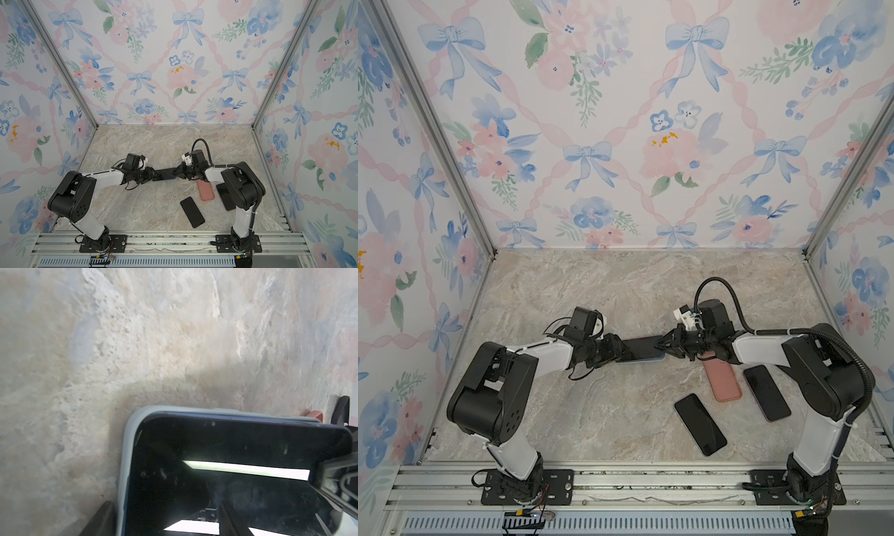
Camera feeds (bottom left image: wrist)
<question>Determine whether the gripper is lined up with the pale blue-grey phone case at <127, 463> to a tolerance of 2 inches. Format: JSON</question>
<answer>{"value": true}</answer>
